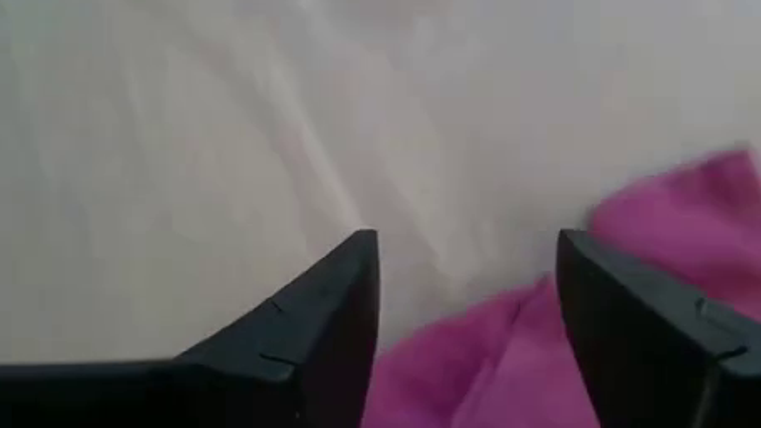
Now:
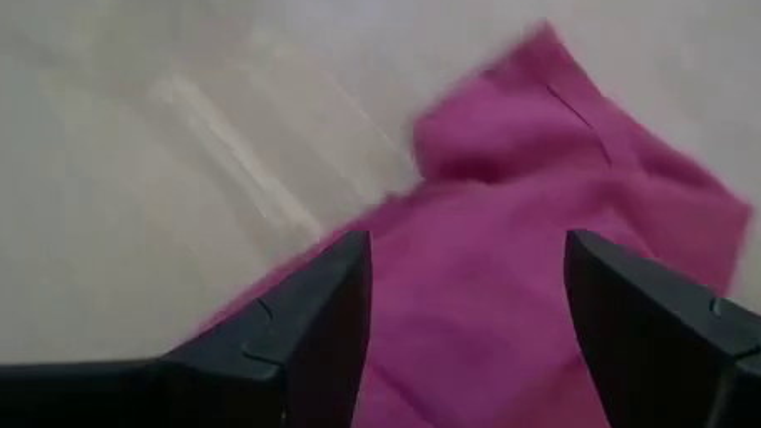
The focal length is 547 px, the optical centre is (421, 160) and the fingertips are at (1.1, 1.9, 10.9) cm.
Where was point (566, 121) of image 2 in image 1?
[742, 250]
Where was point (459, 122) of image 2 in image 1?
[628, 225]
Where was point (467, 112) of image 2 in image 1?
[638, 216]
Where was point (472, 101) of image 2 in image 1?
[645, 205]
